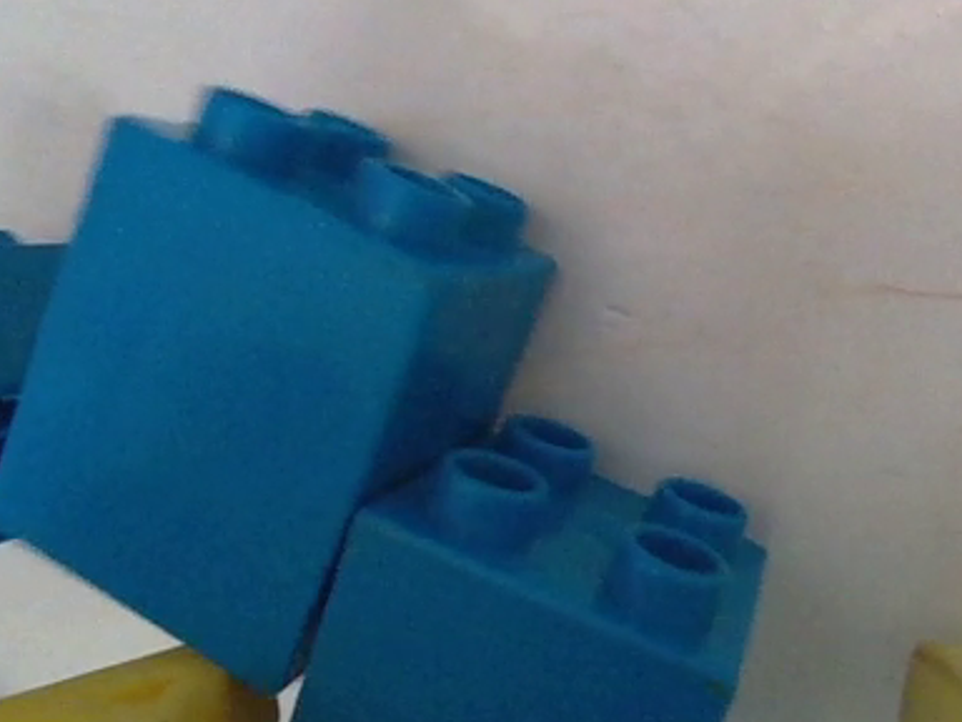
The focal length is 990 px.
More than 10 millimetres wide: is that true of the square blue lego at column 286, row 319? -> Yes.
